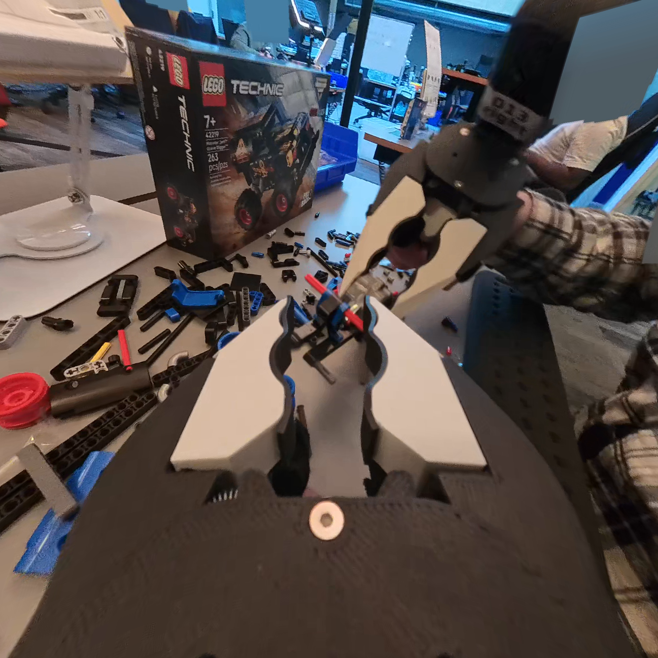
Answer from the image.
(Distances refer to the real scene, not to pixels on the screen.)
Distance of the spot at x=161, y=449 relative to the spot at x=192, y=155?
Somewhere around 29.4 centimeters.

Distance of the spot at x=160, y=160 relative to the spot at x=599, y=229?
Somewhere around 45.7 centimeters.

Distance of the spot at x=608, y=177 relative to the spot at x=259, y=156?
Somewhere around 542.3 centimeters.

